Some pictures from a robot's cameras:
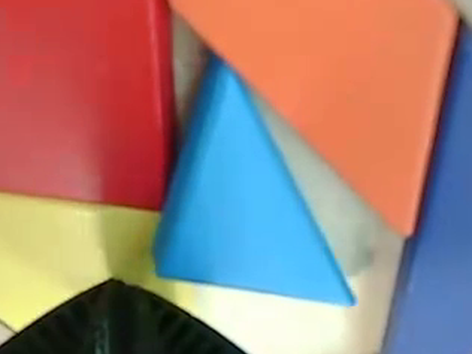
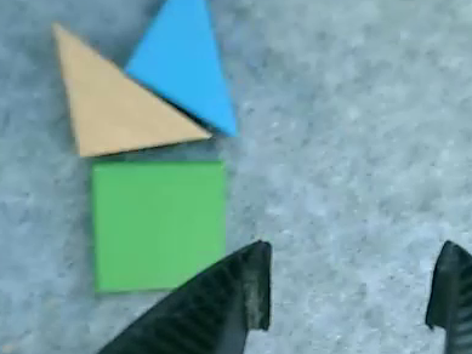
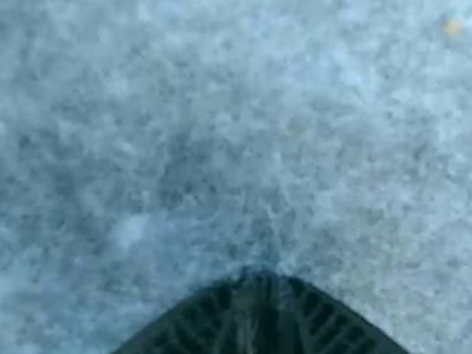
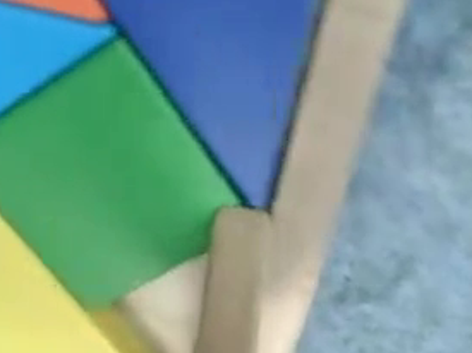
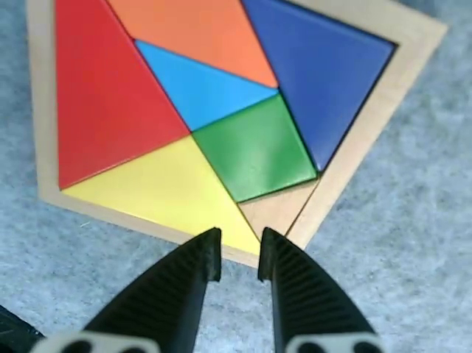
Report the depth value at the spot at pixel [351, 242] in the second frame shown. 0.170 metres.
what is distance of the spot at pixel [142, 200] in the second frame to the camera 0.153 metres.
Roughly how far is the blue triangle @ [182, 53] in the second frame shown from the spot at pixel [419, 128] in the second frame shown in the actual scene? 0.076 metres.
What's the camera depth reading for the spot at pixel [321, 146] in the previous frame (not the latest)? 0.118 metres.
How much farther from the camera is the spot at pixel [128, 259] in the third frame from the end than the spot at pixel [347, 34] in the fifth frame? 0.027 metres.
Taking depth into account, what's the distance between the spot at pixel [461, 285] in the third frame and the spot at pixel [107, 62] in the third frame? 0.080 metres.
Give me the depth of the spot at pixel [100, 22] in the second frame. 0.152 metres.
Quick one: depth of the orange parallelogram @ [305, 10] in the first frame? 0.086 metres.
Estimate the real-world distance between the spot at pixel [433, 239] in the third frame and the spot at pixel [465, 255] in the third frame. 0.007 metres.
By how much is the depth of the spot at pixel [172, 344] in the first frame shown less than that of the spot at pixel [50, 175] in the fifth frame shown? 0.037 metres.
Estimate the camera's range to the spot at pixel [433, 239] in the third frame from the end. 0.124 metres.
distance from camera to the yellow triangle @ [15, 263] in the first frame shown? 0.121 metres.
